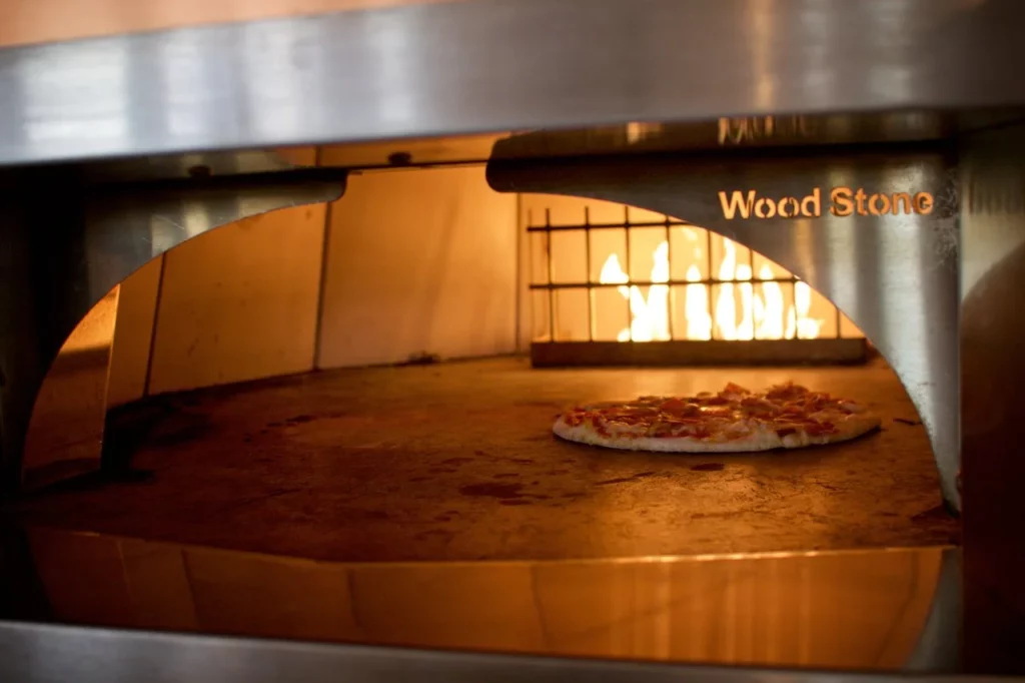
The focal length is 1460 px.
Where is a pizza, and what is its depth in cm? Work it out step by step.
Location: (719, 420)
Endpoints: (553, 429), (876, 417)
Apparent size = √((876 − 553)² + (429 − 417)²) = 323 px
Real size ≈ 28.7 cm
Distance from the camera = focal length × real size / apparent size = 1460 × 28.7 / 323 = 129.7 cm
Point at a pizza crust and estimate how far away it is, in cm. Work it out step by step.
Location: (718, 445)
Endpoints: (558, 436), (878, 427)
Apparent size = √((878 − 558)² + (436 − 427)²) = 320 px
Real size ≈ 27.4 cm
Distance from the camera = focal length × real size / apparent size = 1460 × 27.4 / 320 = 125.0 cm
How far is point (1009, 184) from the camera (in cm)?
91.0
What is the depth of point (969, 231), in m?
0.932
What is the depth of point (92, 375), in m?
1.154
